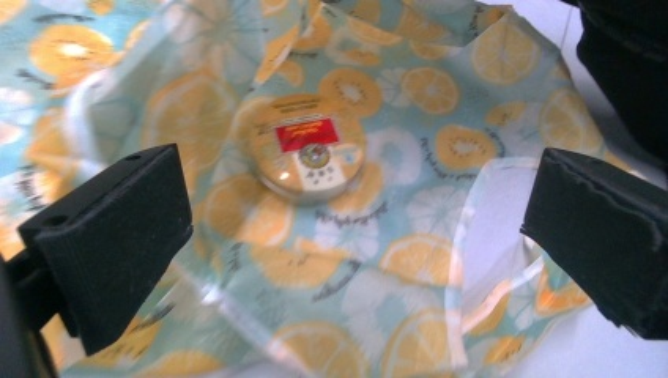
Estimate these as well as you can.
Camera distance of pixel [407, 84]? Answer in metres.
0.269 meters
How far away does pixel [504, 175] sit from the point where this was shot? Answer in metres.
0.248 meters
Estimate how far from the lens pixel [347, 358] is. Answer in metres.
0.151 meters
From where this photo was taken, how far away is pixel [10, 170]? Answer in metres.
0.187 meters
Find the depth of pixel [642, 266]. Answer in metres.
0.061 meters
